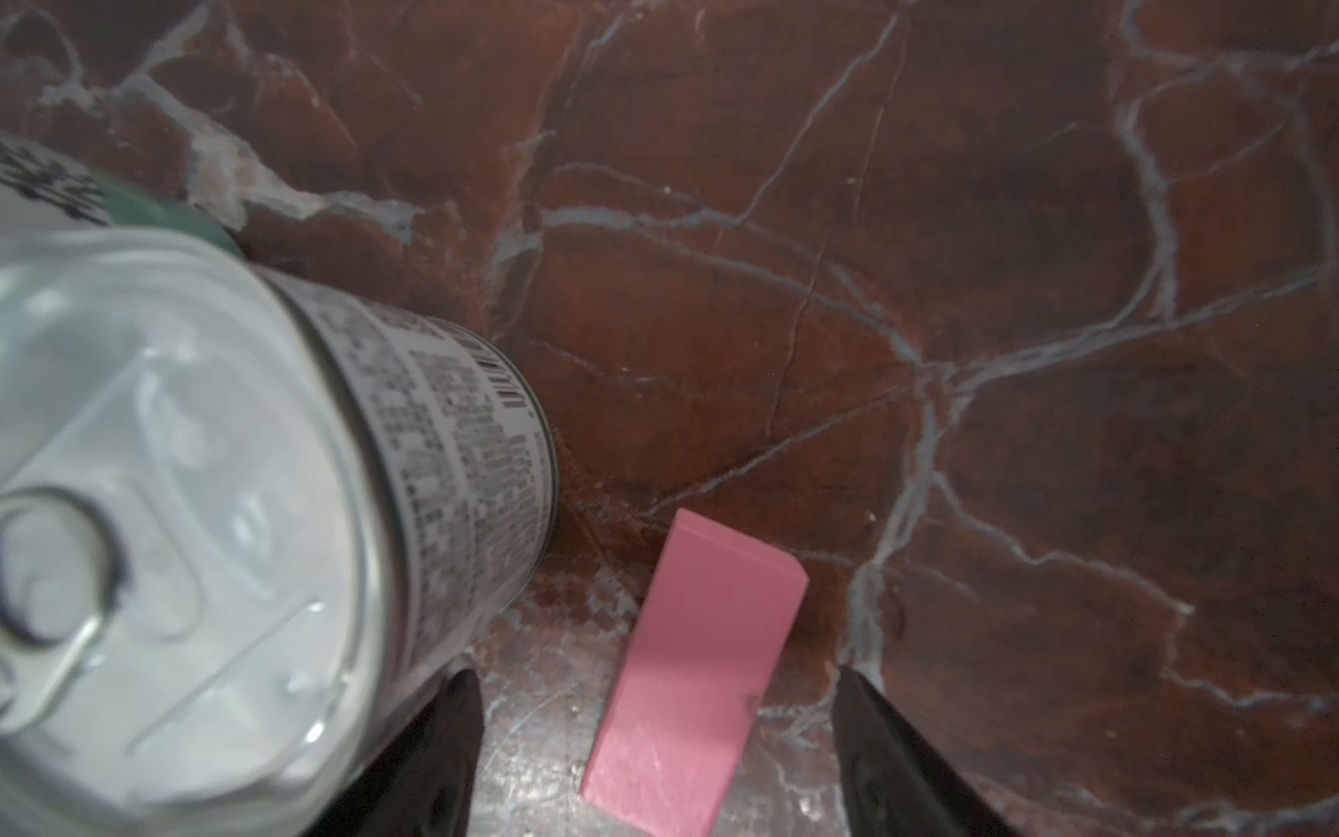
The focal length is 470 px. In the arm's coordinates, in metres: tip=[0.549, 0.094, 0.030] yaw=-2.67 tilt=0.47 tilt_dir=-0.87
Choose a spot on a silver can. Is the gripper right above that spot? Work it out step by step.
Silver can: at (281, 475)
Going straight down, the gripper lands at: (659, 682)
Error right in the image ≈ -0.036 m
Error up in the image ≈ 0.045 m
Image right, in the arm's axes = (cos(yaw), sin(yaw)) = (cos(-2.67), sin(-2.67)) = (-0.891, -0.454)
Image up, in the arm's axes = (-sin(yaw), cos(yaw)) = (0.454, -0.891)
Move = error right × image right + error up × image up = -0.036 × (-0.891, -0.454) + 0.045 × (0.454, -0.891) = (0.053, -0.024) m
Goal = tip + move = (0.549, 0.094) + (0.053, -0.024) = (0.602, 0.070) m
Length of the move = √(0.053² + (-0.024)²) = 0.058 m
Lined up (within 0.02 m)? 0.058 ≥ 0.02, so no
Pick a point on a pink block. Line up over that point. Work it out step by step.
Pink block: at (727, 585)
Going straight down, the gripper lands at: (659, 682)
Error right in the image ≈ 0.014 m
Error up in the image ≈ 0.020 m
Image right, in the arm's axes = (cos(yaw), sin(yaw)) = (cos(-2.67), sin(-2.67)) = (-0.891, -0.454)
Image up, in the arm's axes = (-sin(yaw), cos(yaw)) = (0.454, -0.891)
Move = error right × image right + error up × image up = 0.014 × (-0.891, -0.454) + 0.020 × (0.454, -0.891) = (-0.003, -0.024) m
Goal = tip + move = (0.549, 0.094) + (-0.003, -0.024) = (0.546, 0.070) m
Length of the move = √((-0.003)² + (-0.024)²) = 0.024 m
Lined up before the move (within 0.02 m)? 0.024 ≥ 0.02, so no
